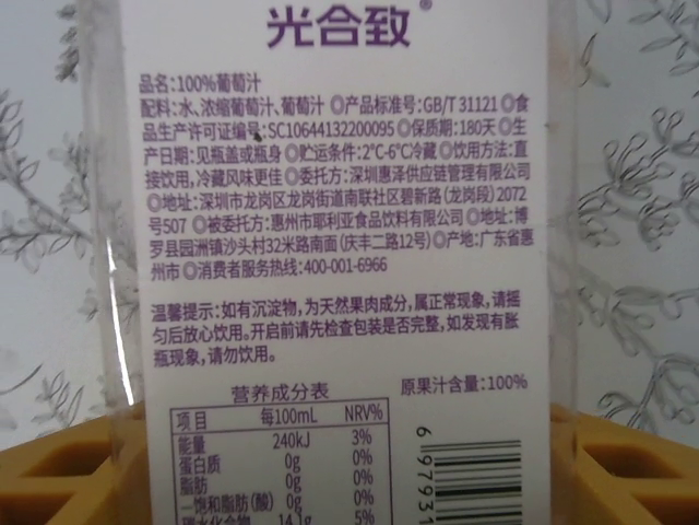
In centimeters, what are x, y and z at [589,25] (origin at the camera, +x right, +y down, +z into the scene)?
(5.3, -5.3, 9.5)

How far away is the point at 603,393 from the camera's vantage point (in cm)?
10.1

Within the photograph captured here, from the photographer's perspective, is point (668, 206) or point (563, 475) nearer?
point (563, 475)

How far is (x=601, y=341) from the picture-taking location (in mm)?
100

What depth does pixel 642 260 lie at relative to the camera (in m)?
0.099

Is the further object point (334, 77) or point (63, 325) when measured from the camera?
point (63, 325)

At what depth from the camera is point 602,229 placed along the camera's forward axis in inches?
3.87

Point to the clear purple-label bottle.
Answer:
(340, 219)

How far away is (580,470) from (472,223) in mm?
42

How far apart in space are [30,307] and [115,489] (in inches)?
2.06

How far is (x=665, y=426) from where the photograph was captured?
10.2 cm

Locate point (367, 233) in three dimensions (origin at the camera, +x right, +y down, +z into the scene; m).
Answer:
(0.002, -0.004, 0.056)

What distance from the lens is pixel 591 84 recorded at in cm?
9.6

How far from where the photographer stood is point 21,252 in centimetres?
9.1

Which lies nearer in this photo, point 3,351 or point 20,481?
point 20,481

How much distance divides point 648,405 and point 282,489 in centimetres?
9.2

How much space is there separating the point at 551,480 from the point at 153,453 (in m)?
0.054

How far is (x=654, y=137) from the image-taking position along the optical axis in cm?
9.8
